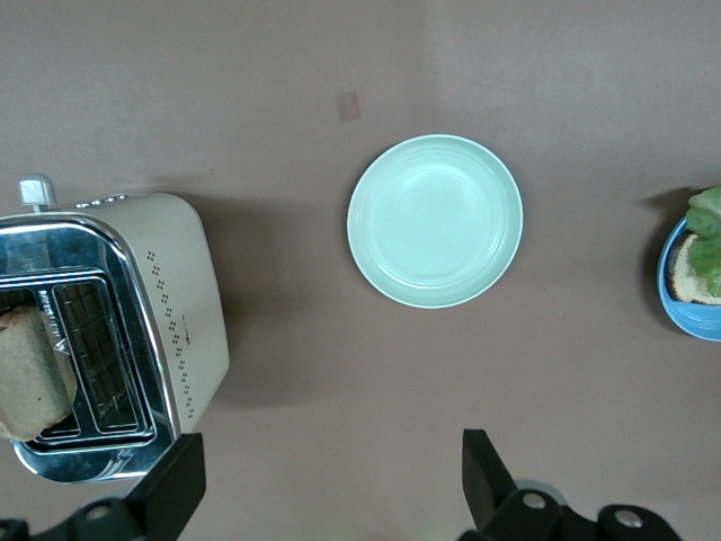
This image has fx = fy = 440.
For the toaster versus the bread seen at column 38, row 386, the item nearer the tool tip is the toaster.
The along-axis distance from the fingertips to the blue plate seen at column 436, row 209 works out to 0.352 m.
To grasp the blue plate seen at column 436, row 209, the jaws have to slide right.
